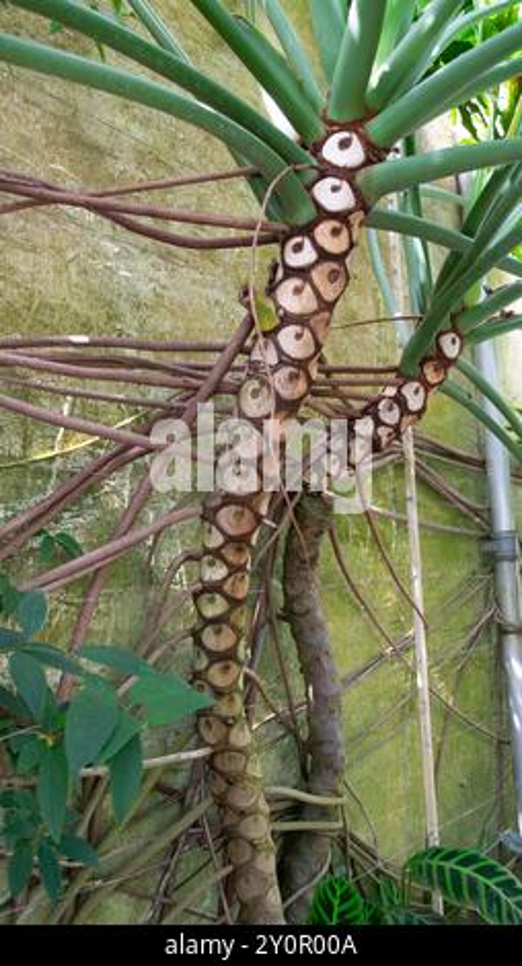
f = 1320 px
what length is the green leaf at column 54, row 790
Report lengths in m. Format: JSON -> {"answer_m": 0.17}
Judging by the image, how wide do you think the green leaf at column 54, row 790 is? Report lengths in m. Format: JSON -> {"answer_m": 0.05}
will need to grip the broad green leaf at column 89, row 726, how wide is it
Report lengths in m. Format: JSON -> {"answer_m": 0.08}
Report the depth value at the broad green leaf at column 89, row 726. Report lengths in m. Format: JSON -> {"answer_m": 2.22}
